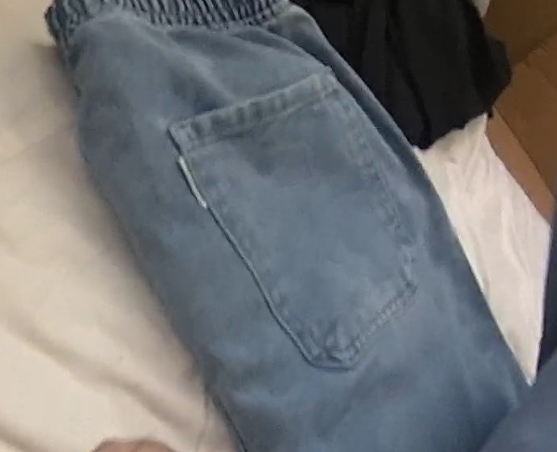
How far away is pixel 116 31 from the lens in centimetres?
29.6

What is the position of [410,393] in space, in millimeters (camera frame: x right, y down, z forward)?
(82, 97, 352)

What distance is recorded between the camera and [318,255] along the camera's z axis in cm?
34.5

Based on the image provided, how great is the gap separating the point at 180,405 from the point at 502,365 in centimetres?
27.5

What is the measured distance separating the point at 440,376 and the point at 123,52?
27.4 centimetres

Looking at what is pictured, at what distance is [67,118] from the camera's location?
326mm

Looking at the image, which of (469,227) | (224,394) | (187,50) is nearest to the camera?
(224,394)

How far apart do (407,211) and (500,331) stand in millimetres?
140

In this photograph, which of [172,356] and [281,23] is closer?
[172,356]

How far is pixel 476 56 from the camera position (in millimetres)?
503

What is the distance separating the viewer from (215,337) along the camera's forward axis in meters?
0.275

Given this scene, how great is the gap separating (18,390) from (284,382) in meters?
0.126

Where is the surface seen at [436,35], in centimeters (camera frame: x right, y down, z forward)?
(13.7, -16.4, 48.0)

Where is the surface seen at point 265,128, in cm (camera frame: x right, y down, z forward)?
(-0.5, -5.5, 33.8)

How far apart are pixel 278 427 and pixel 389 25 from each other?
34.0 centimetres

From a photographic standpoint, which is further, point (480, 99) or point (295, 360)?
point (480, 99)

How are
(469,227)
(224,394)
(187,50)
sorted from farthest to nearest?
1. (469,227)
2. (187,50)
3. (224,394)

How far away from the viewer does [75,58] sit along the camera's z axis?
0.302 metres

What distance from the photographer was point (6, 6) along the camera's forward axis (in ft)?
1.139

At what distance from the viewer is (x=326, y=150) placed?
375 mm

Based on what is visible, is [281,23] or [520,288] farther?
[520,288]

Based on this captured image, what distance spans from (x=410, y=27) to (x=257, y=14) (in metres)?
0.149

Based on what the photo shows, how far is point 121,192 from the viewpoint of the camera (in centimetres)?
28.4
